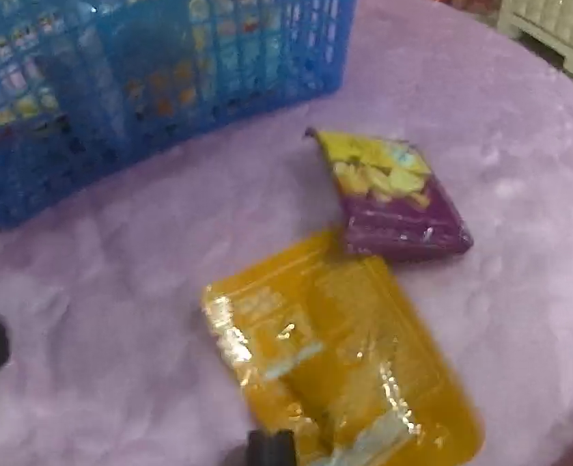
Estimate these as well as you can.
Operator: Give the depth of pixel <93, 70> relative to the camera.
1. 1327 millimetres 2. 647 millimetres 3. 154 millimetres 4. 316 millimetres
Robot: 3
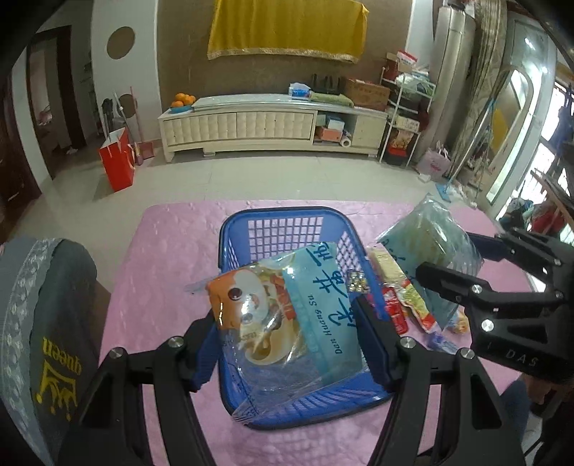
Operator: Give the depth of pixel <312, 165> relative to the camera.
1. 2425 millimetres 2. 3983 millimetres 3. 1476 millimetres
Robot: 3
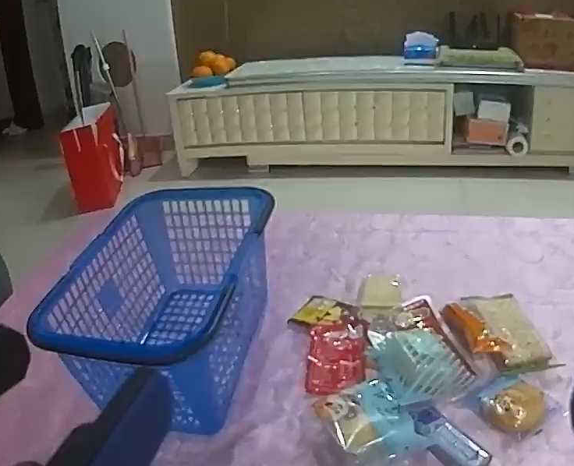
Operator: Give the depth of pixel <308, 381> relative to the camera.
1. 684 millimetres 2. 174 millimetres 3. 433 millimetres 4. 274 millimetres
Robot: 3
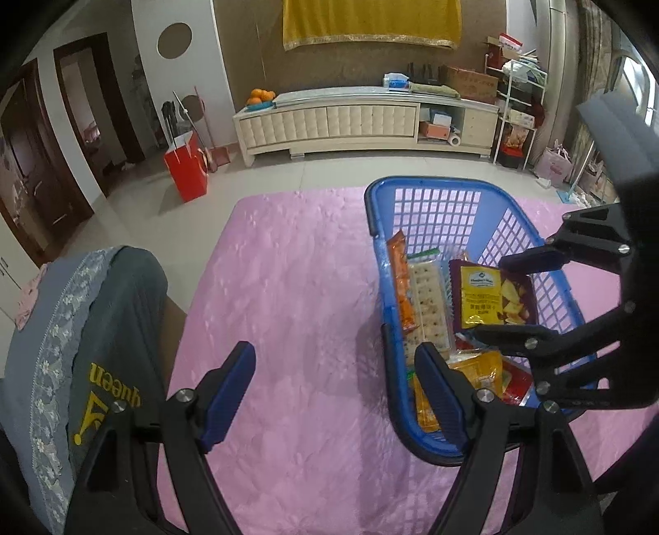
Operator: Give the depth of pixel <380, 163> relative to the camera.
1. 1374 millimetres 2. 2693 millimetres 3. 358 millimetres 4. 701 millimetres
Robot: 1
